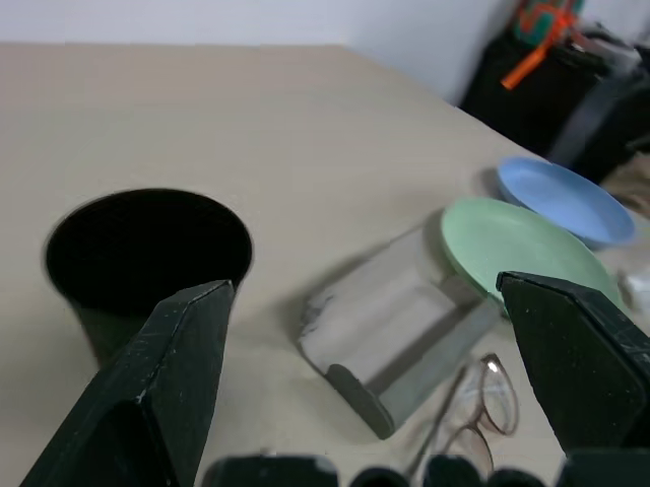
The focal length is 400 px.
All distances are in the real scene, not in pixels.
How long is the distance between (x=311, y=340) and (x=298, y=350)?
12mm

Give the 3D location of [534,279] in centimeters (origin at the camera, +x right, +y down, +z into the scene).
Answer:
(4.9, 0.8, 9.3)

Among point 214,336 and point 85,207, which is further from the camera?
point 85,207

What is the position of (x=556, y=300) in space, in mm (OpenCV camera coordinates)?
(47, 11, 82)

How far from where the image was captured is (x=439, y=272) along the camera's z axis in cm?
37.7

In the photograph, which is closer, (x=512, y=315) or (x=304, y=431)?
(x=512, y=315)

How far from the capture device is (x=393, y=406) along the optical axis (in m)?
0.242

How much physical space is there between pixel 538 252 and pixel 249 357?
1.123 feet

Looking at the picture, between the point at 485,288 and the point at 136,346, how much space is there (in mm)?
344

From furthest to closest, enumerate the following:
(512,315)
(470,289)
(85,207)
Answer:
(470,289), (85,207), (512,315)

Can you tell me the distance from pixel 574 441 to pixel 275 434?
0.194 m

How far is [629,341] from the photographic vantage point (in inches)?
2.58

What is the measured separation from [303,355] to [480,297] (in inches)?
6.82

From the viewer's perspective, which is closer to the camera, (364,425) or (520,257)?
(364,425)

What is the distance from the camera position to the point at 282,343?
285 mm

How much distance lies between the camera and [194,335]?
0.253ft

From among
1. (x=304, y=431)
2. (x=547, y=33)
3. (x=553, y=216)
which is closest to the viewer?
(x=304, y=431)

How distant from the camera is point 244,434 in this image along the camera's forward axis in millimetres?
232

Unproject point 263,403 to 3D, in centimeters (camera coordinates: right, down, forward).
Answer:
(-3.8, 9.9, 24.9)

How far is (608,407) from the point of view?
0.066 meters

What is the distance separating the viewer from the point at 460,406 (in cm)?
28.7

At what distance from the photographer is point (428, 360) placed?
0.279 meters

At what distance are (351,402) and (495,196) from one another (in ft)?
1.237
